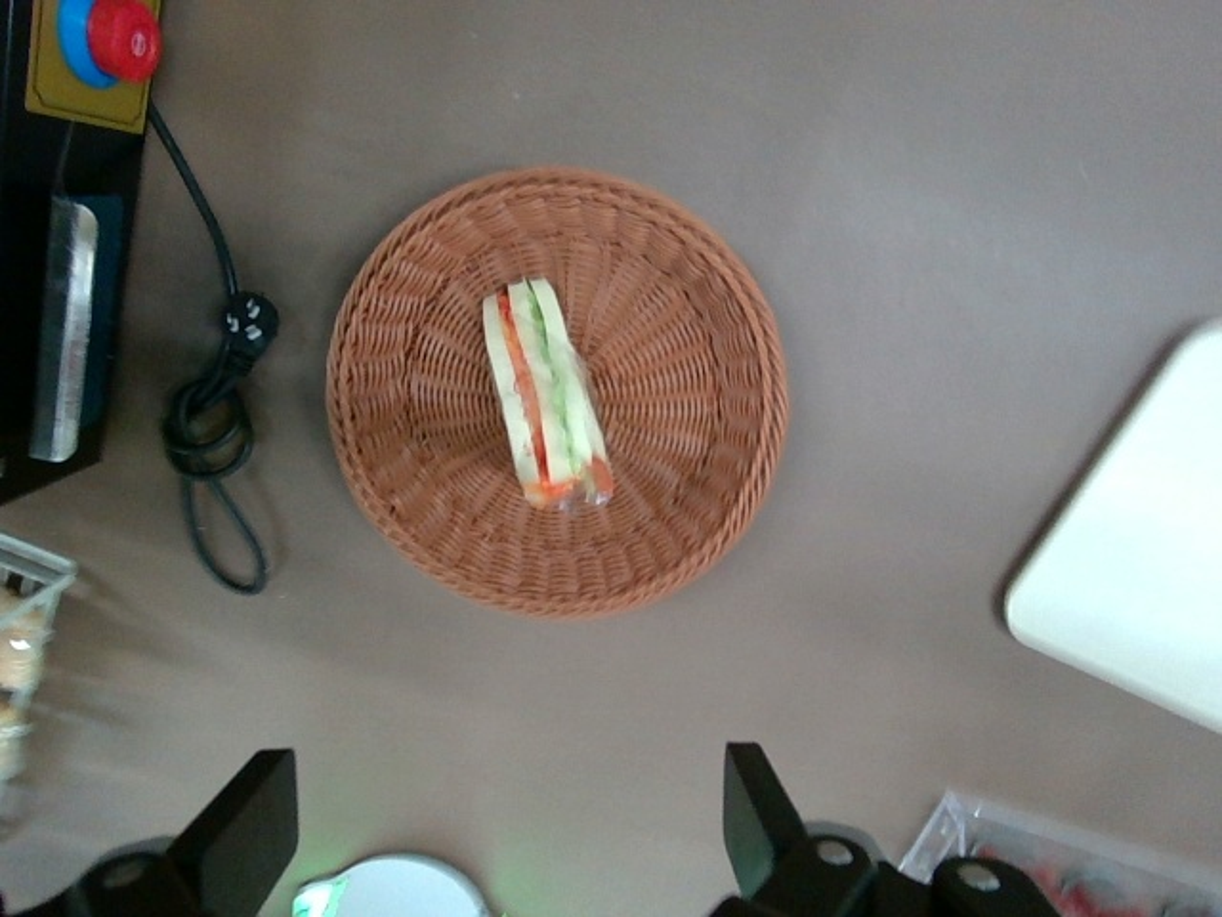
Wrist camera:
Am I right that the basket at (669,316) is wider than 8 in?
Yes
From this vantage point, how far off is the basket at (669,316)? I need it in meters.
0.502 m
